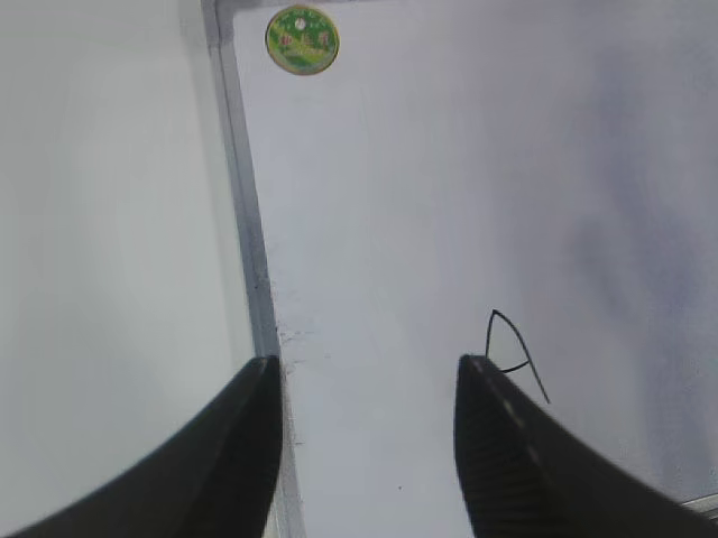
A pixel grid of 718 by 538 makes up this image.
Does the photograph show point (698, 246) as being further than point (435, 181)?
Yes

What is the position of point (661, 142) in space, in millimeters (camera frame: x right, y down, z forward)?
(243, -87, 448)

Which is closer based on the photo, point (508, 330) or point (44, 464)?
point (44, 464)

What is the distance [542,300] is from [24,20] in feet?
1.365

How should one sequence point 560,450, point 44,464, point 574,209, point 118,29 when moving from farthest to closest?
point 574,209, point 118,29, point 44,464, point 560,450

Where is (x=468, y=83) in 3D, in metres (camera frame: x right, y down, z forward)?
(0.084, -0.129, 0.426)

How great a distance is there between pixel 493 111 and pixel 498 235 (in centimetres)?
9.7

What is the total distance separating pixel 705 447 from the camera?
1.358 feet

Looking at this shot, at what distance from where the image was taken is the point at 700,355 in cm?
42.5

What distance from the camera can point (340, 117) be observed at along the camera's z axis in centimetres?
40.5

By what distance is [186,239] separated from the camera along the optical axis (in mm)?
379

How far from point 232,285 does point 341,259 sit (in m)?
0.077

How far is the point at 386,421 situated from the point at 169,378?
0.147 metres

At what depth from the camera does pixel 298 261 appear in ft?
1.259

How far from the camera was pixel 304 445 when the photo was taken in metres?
0.366

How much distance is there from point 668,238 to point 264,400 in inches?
16.79

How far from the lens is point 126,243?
14.64 inches

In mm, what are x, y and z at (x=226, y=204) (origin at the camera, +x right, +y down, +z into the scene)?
(-93, -32, 386)

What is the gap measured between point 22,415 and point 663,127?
509mm

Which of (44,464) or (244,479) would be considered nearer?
(244,479)

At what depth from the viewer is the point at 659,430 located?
0.409 m

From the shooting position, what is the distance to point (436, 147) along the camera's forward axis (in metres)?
0.414

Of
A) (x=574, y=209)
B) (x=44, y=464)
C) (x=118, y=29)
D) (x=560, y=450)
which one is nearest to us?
(x=560, y=450)
